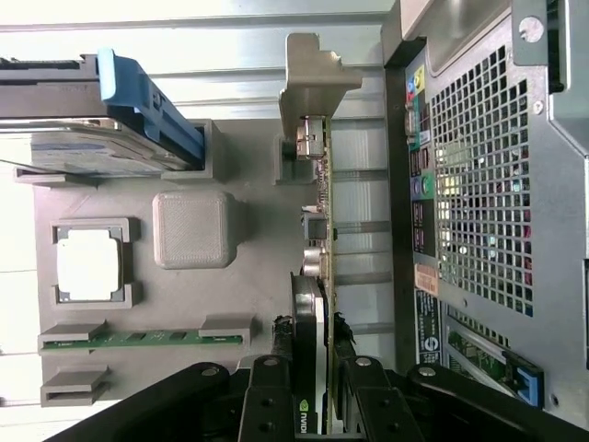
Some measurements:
Query: which one is more distant the point at 225,249 or the point at 185,287
Result: the point at 185,287
Query: how far away is the point at 76,18 from the point at 150,282
Result: 0.206 m
Query: For my depth test, please say which of the point at 450,15 and the point at 150,282 is the farther object.
Result: the point at 150,282
Query: What distance separates the point at 350,319 from the camera?
Result: 0.283 m
Query: i need the depth for the point at 152,275
Result: 0.270 m
Query: What's the z-distance of the point at 76,18 from the camera?
Result: 0.270 m
Query: Next, the distance between the point at 350,319 and the point at 450,15.
Result: 0.211 m
